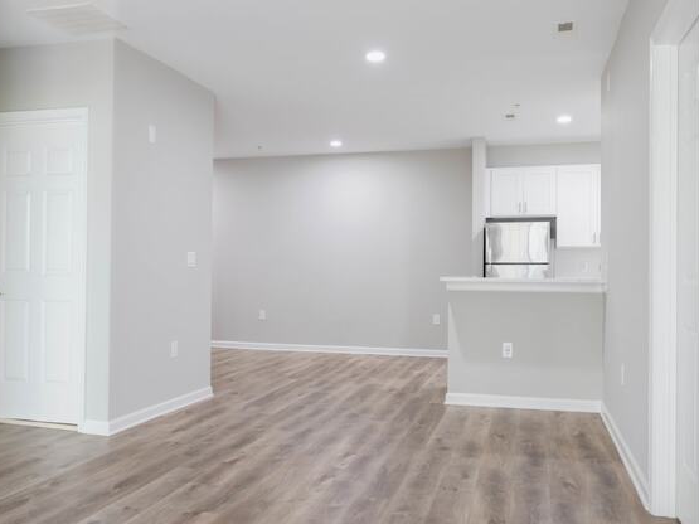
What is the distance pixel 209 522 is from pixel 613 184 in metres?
3.20

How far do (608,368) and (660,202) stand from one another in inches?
77.8

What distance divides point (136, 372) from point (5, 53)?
7.85 feet

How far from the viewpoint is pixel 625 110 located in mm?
3697

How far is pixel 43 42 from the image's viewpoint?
4.20 m

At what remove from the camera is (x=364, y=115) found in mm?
6243

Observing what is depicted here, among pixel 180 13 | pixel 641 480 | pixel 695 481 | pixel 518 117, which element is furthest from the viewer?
pixel 518 117

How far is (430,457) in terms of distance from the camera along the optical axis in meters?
3.63

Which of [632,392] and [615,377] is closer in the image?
[632,392]

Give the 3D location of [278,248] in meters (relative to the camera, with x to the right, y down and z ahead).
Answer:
(-0.95, -0.18, 8.47)

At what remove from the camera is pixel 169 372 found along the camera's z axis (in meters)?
4.73

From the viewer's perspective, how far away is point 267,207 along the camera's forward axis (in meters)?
8.52

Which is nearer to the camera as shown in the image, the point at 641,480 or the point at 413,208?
the point at 641,480

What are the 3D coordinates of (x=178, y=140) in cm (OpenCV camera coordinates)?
(-132, -94, 486)

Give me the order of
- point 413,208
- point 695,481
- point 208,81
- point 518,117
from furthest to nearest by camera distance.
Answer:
point 413,208, point 518,117, point 208,81, point 695,481

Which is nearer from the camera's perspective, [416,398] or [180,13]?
[180,13]

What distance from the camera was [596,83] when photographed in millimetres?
5204

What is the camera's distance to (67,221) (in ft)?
13.8

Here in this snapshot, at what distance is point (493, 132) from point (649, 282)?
442 centimetres

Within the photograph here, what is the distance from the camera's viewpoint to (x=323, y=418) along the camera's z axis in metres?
4.54

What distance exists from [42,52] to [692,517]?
4580 mm

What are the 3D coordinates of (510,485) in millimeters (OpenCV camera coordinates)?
(805, 1117, 3176)

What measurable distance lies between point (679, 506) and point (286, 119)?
4.92 m
